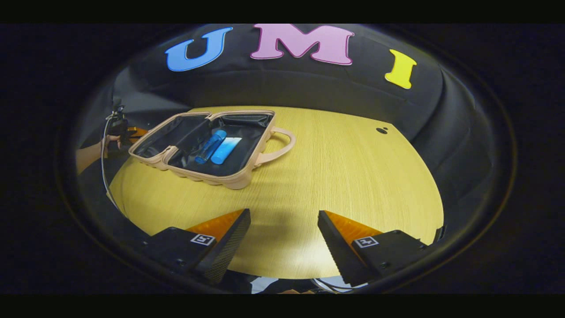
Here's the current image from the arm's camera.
(1) Along the viewing direction, how far away is the wooden table at (344, 185)?
Solution: 286 mm
(2) Which one's further back, pixel (325, 100) or pixel (179, 134)?
Solution: Pixel (325, 100)
(3) How far does the camera sit from the blue bottle at (211, 146)?
Solution: 352 mm
(4) Checking: how far is pixel (201, 157) from my camera right now?
Solution: 320 mm
